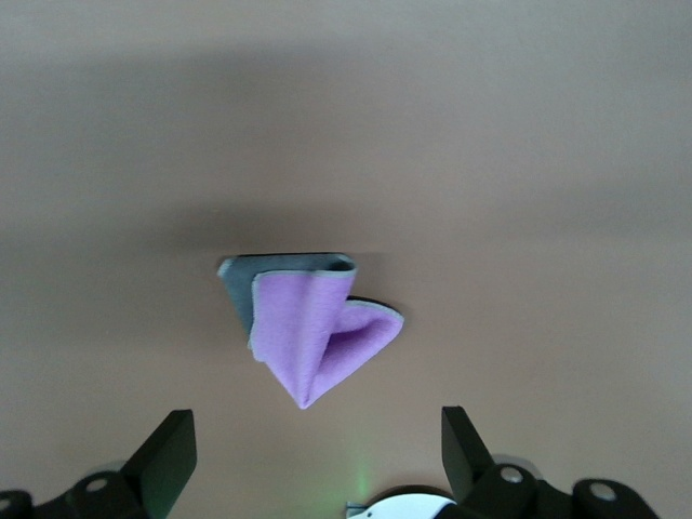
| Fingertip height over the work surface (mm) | 195 |
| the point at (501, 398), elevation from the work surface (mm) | 0 |
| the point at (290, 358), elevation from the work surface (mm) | 35 |
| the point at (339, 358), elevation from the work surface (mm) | 28 |
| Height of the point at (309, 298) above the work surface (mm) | 27 |
